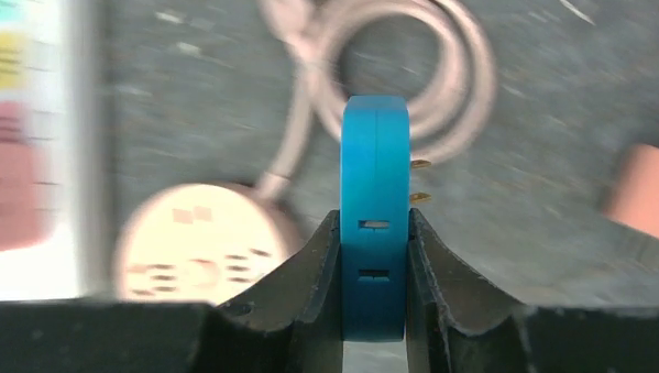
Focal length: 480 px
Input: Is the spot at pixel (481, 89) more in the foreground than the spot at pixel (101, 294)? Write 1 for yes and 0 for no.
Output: 1
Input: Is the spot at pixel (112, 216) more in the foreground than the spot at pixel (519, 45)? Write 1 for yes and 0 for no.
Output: 0
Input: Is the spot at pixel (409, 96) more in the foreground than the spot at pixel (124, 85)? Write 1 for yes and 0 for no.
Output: 1
